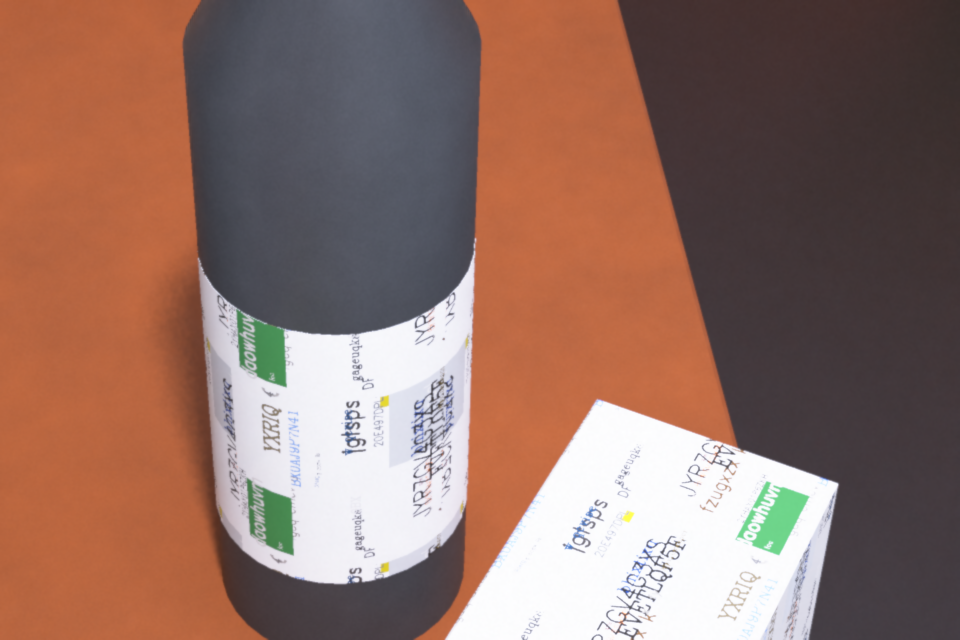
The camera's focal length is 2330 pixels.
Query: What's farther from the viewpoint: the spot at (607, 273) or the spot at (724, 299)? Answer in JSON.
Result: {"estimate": "spot at (724, 299)"}
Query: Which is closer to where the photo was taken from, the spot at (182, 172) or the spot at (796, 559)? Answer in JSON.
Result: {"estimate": "spot at (796, 559)"}
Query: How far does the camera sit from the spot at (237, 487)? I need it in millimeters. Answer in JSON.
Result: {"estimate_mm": 774}
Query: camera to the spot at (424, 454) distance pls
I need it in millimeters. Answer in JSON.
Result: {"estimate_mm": 757}
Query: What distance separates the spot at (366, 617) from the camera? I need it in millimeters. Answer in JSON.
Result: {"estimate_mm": 798}
